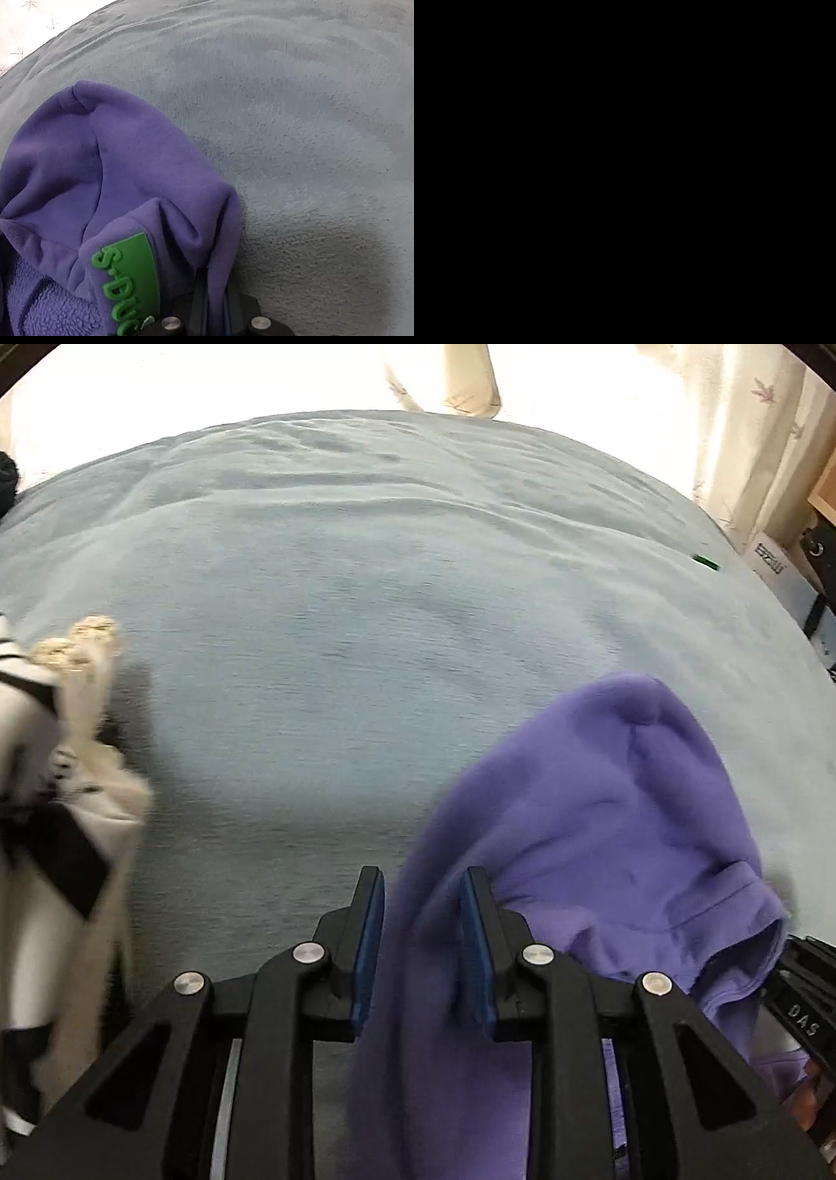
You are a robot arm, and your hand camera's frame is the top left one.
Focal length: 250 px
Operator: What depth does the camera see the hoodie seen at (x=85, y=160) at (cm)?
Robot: ~15.6 cm
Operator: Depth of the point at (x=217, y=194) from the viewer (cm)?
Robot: ~10.9 cm
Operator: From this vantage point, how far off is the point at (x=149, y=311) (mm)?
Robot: ~78 mm
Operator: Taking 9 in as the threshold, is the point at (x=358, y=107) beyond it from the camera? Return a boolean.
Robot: false
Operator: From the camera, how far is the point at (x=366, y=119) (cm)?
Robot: ~13.0 cm
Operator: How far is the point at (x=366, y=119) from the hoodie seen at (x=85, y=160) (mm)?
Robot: ~187 mm
